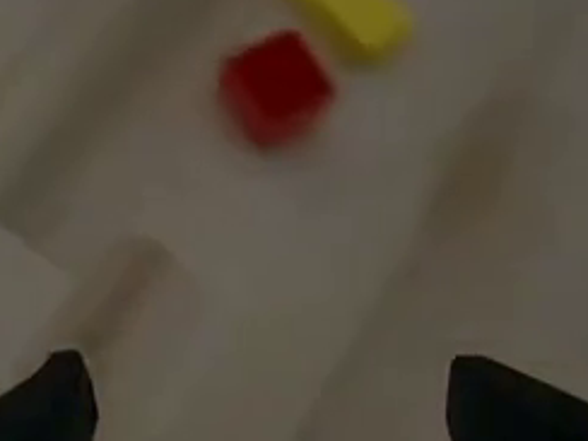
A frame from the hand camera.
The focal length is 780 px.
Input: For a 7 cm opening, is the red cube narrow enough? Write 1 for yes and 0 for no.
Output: 1
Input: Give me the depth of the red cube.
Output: around 28.1 cm
